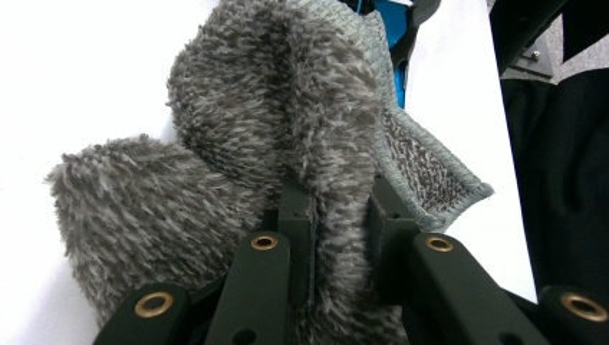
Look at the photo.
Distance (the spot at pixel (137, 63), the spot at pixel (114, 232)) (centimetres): 10
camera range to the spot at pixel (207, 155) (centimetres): 10
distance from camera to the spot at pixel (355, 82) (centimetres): 8
